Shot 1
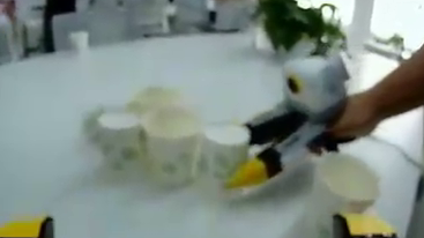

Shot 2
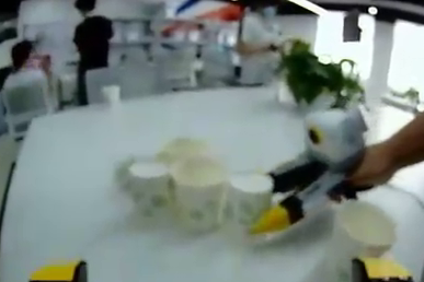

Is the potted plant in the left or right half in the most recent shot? right
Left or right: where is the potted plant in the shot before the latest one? right
